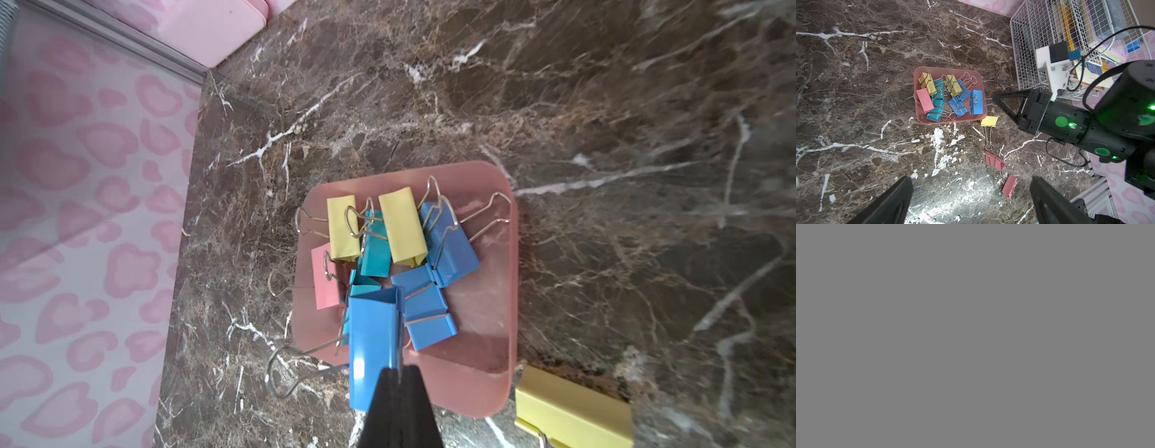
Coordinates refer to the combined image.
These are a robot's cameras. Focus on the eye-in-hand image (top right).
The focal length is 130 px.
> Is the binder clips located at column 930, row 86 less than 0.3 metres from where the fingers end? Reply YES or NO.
YES
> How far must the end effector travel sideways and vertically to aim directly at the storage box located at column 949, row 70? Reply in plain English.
About 0.057 metres left and 0.032 metres up.
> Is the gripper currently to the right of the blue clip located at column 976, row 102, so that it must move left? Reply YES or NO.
NO
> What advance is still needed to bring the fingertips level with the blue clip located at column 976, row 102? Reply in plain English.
0.241 metres ahead.
